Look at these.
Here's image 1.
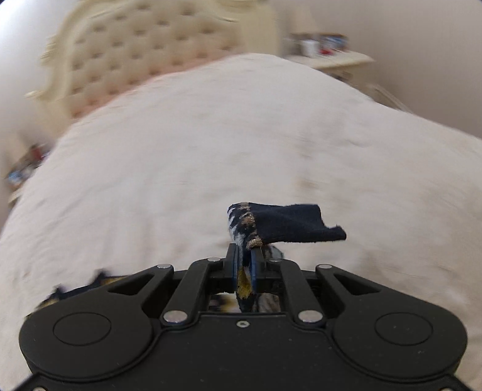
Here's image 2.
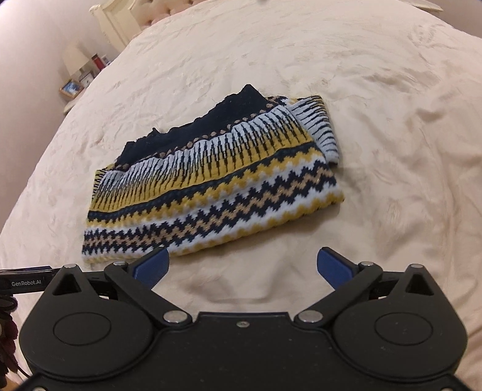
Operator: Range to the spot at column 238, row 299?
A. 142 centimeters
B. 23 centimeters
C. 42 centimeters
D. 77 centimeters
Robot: B.
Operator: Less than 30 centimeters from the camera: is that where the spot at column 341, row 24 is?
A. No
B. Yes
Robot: A.
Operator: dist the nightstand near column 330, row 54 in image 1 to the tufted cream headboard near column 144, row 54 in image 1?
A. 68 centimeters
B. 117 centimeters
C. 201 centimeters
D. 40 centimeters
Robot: B.
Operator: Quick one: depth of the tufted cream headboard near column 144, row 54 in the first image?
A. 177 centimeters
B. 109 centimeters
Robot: B.
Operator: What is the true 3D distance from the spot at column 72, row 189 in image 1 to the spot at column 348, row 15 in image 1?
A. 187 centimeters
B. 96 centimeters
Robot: A.
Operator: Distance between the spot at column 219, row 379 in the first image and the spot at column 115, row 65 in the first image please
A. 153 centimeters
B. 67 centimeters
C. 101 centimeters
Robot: A.
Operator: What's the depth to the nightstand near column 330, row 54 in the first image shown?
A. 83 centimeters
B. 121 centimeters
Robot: B.
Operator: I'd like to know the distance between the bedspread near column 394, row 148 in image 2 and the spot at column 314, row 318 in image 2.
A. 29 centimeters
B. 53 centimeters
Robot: A.
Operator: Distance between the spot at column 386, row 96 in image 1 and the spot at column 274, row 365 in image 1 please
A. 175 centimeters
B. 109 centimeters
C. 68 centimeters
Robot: A.
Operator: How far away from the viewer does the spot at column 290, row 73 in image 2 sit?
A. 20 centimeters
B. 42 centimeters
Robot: B.
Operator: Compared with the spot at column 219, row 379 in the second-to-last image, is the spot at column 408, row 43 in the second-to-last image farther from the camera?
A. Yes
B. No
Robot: A.
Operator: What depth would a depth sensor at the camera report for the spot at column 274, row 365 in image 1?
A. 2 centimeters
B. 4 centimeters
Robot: B.
